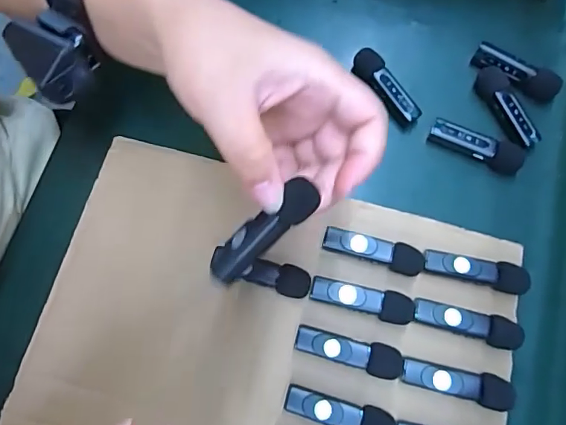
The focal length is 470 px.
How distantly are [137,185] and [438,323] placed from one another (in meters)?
0.219

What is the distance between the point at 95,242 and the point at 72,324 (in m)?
0.053

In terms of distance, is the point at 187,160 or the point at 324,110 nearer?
the point at 324,110

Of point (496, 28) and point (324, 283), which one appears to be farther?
point (496, 28)

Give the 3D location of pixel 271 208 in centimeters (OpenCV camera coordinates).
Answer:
(-0.5, -0.3, 21.3)

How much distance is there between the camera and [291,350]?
12.18 inches

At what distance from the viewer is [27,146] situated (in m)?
0.375

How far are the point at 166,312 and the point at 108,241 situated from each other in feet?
0.206

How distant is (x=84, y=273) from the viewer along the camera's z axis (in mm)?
319

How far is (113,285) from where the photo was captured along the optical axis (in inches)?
12.60

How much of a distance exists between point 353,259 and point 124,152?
0.586 feet

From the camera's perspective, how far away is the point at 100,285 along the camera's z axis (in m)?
0.319

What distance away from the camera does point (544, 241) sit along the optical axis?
32.6 centimetres

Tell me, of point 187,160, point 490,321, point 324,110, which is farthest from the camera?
point 187,160

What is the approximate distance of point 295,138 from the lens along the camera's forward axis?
253mm

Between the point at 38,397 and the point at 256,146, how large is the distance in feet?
0.709

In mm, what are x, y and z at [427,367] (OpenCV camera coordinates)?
(87, 92, 294)

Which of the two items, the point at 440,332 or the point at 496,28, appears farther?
the point at 496,28

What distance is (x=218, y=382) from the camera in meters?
0.307

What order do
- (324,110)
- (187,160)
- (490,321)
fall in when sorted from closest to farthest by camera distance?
(324,110), (490,321), (187,160)

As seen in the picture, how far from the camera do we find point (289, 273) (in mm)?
307

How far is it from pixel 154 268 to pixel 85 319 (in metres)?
0.052

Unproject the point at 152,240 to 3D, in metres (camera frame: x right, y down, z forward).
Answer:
(-0.090, 0.018, 0.326)
